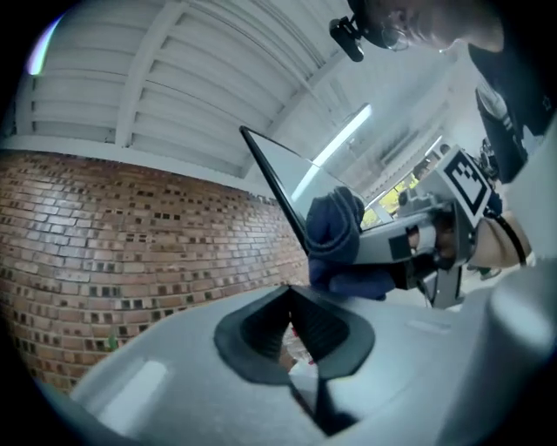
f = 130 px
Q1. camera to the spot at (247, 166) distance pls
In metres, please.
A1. roughly 1.487 m

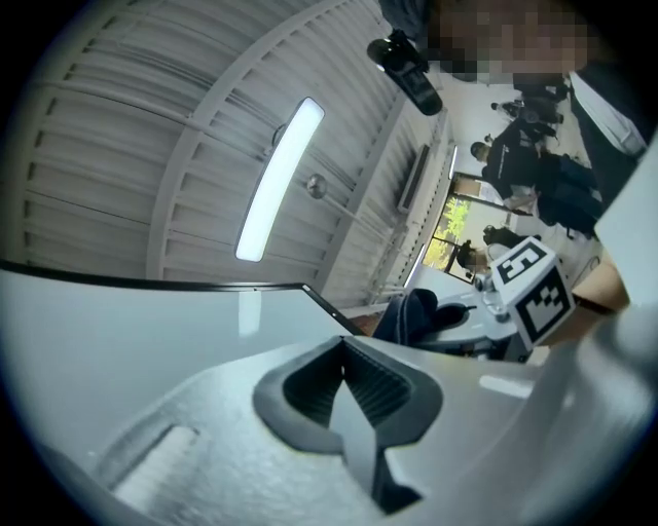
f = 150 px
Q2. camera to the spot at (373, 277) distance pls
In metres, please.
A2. roughly 2.785 m

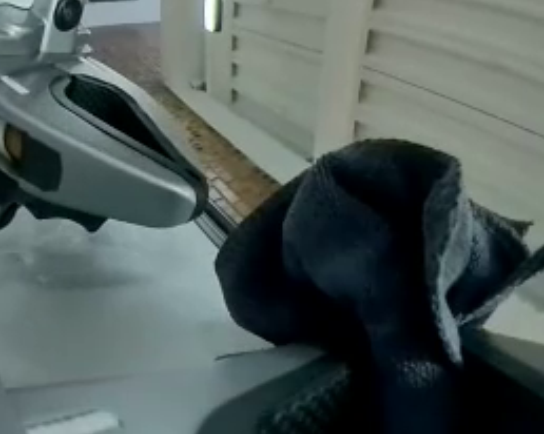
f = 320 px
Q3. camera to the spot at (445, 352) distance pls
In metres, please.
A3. roughly 0.070 m

